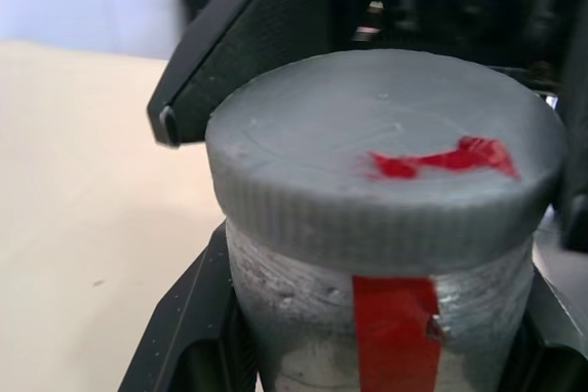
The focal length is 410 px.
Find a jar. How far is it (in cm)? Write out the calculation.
Position in the image: (386, 357)
Edge pixels: (228, 244), (531, 244)
Size in the image = 531 - 228 = 303 px
Real size ≈ 4.4 cm
Distance from the camera = focal length · real size / size in the image = 410 · 4.4 / 303 = 6.0 cm
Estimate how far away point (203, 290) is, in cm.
6.6
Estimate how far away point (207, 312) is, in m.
0.06
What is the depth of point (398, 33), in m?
0.11
